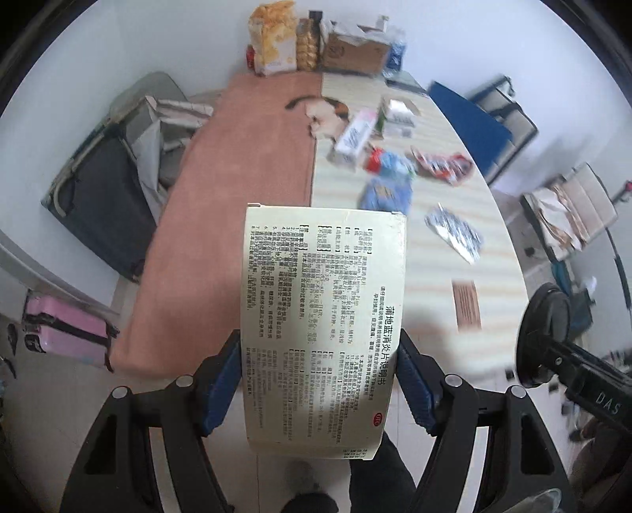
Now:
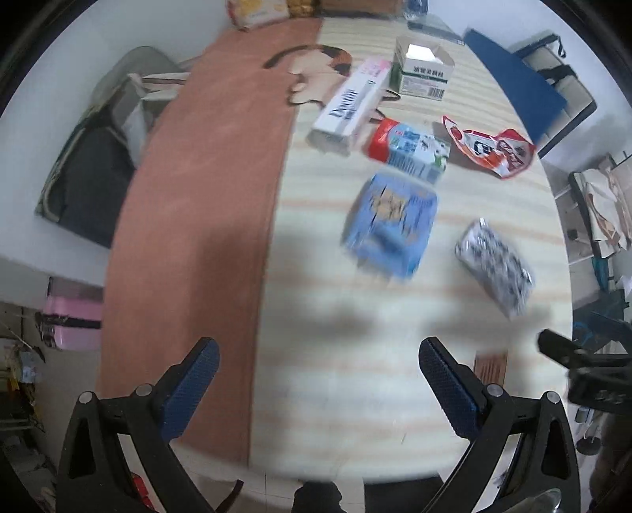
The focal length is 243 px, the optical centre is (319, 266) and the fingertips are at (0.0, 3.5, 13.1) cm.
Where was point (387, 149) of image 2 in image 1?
[379, 166]
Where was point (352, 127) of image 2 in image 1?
[358, 152]
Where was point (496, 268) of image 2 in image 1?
[454, 232]
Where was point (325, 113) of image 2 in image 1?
[341, 142]
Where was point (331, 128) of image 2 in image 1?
[346, 151]
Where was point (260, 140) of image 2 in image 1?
[293, 158]
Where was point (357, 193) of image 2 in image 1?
[362, 189]
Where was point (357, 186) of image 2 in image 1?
[361, 185]
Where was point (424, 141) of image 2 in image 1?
[401, 162]
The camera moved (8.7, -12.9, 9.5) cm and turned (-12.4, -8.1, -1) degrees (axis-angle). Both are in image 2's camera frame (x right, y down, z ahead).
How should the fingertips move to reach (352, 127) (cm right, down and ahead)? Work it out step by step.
In image 1: (358, 152)
Lens distortion: large, but it mostly cancels out here
With the camera's turn undone = (358, 152) rotated by (12.4, 8.1, 1) degrees = (406, 74)
Parallax in x = 406 - 352 = 54 px
Pixels from centre = 406 - 319 = 87 px
Depth = (focal length · move right - pixels from centre · move ahead) / parallax = (243 · 8.7 - 87 · 9.5) / 54 = (2114.1 - 826.5) / 54 = 1287.6 / 54 = 23.8 cm
Right of the camera ≈ 3.8 cm
Down from the camera ≈ -15.7 cm
Offset = (right, down, depth) - fingertips = (3.8, -15.7, 23.8) - (0.0, 3.5, 13.1) = (3.8, -19.2, 10.7) cm
Between the fingers? no
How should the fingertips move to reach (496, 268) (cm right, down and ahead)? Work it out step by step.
In image 1: (454, 232)
Lens distortion: too large to triangulate
Depth by eye ≈ 21.5 cm
Right of the camera ≈ 19.4 cm
Down from the camera ≈ 0.1 cm
Offset = (right, down, depth) - fingertips = (19.4, 0.1, 21.5) - (0.0, 3.5, 13.1) = (19.4, -3.4, 8.4) cm
Between the fingers? no
